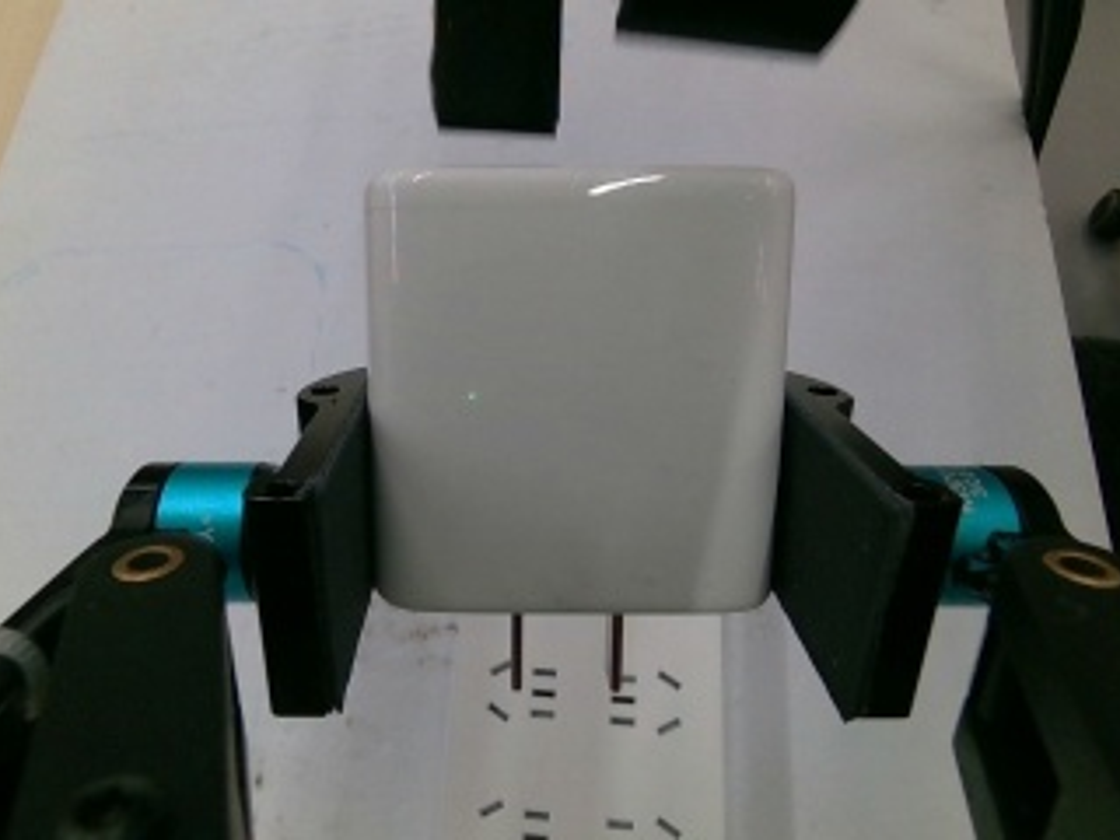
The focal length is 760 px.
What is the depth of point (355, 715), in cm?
27.9
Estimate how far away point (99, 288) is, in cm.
36.7
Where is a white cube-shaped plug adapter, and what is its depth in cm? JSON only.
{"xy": [582, 288], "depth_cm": 8.1}
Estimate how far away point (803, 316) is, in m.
0.305
